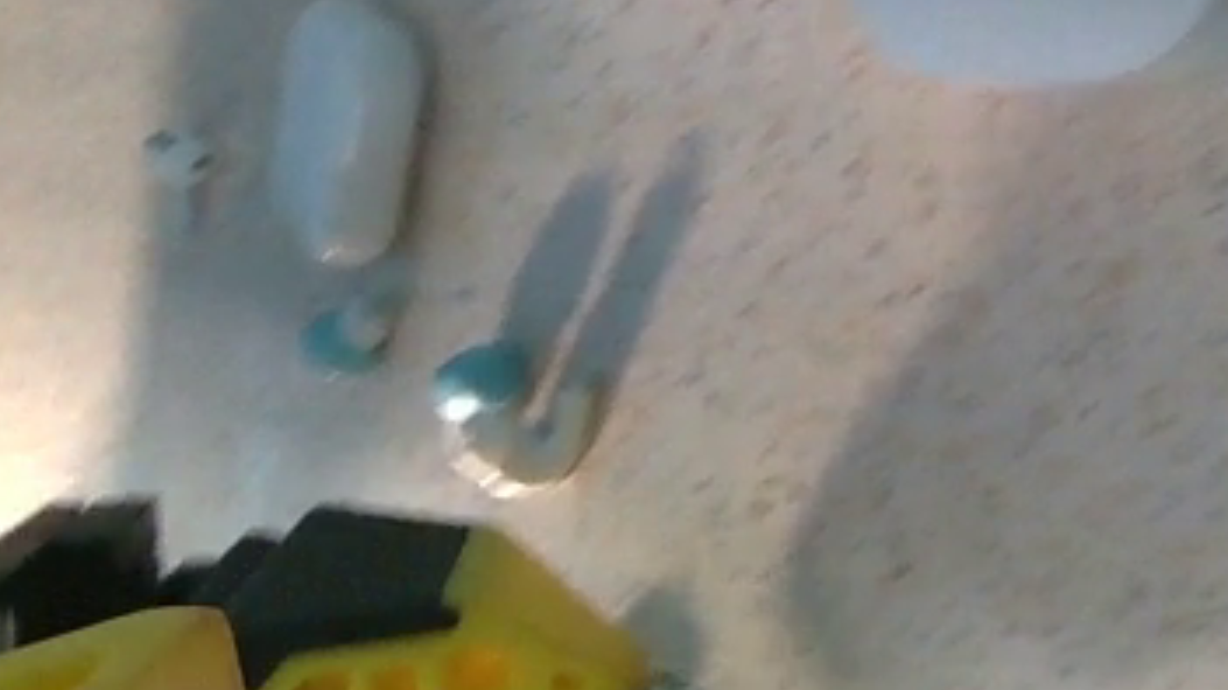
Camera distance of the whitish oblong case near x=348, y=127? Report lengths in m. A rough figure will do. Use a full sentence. Measured from the camera, the whitish oblong case near x=348, y=127 is 0.31 metres away.
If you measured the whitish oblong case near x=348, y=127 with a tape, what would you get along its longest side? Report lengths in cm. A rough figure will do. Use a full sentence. The estimate for the length of the whitish oblong case near x=348, y=127 is 6 centimetres.
